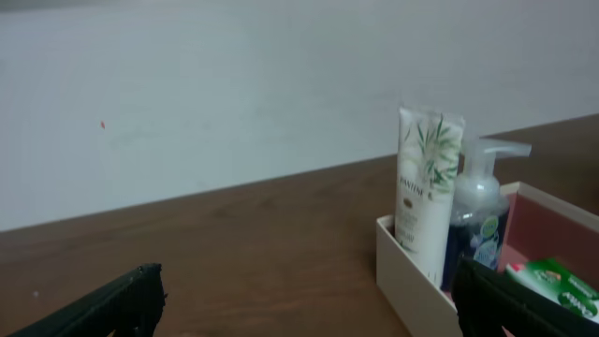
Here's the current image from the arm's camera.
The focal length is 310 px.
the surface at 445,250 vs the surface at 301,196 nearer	the surface at 445,250
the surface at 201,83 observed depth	21.6 inches
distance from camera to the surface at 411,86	25.3 inches
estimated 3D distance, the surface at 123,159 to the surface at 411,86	23.4 inches
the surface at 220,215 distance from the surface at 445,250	14.6 inches
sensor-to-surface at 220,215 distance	21.2 inches
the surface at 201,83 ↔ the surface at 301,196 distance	10.8 inches
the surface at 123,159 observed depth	22.4 inches
